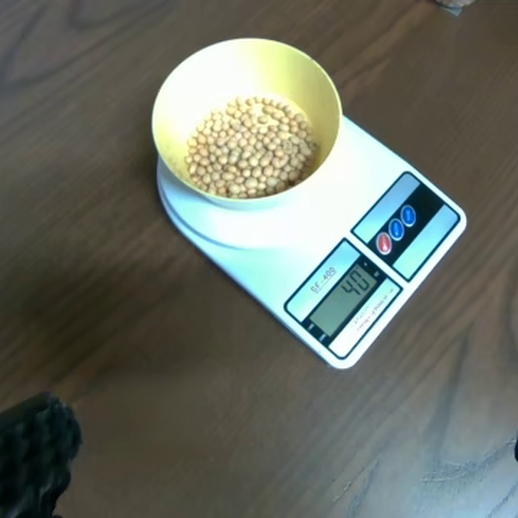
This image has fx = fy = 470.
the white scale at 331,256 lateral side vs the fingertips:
Right
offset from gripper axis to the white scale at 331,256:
2 cm right / 7 cm down
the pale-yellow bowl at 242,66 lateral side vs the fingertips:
Left
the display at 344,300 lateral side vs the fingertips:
Right
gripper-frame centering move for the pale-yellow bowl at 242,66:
4 cm left / 5 cm up
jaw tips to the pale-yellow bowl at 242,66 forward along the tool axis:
28 cm
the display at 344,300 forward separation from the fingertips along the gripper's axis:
21 cm
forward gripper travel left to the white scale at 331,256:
23 cm
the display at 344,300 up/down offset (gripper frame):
9 cm down
